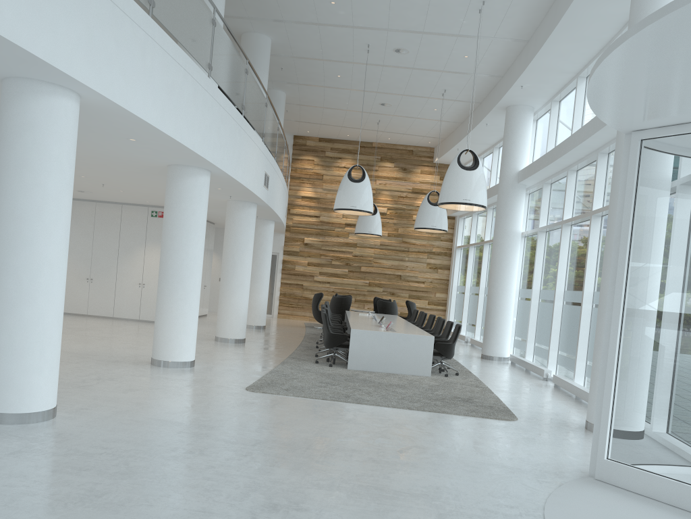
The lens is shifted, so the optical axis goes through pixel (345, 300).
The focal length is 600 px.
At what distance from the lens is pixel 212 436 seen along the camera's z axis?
18.5 ft

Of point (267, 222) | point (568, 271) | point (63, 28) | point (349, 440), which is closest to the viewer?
point (63, 28)

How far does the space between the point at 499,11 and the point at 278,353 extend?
764 cm

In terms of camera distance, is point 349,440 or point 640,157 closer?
point 640,157

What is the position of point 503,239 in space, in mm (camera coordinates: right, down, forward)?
(3797, -1479, 14419)

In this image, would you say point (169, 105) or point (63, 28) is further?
point (169, 105)

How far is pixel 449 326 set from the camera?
38.8ft

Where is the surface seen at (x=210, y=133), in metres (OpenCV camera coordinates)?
(-1.92, -2.38, 8.53)

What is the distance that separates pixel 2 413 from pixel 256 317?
11.5m

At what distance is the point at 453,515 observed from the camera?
13.8 ft

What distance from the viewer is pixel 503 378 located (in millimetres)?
11545

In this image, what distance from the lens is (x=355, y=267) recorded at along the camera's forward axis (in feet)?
72.0

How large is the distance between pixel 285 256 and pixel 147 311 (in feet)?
23.2

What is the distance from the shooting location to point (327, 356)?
11.1 meters

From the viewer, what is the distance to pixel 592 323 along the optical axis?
10.4 m

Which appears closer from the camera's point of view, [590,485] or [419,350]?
[590,485]

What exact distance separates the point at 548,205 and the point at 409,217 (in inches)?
337

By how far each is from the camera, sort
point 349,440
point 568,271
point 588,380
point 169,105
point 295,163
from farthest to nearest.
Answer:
1. point 295,163
2. point 568,271
3. point 588,380
4. point 169,105
5. point 349,440

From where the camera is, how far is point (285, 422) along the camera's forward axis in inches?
253

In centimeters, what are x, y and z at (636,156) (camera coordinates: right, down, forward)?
(255, -127, 526)

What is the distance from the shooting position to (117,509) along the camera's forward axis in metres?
3.79

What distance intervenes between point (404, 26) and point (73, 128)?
8.21 m

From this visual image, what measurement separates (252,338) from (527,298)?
6721mm
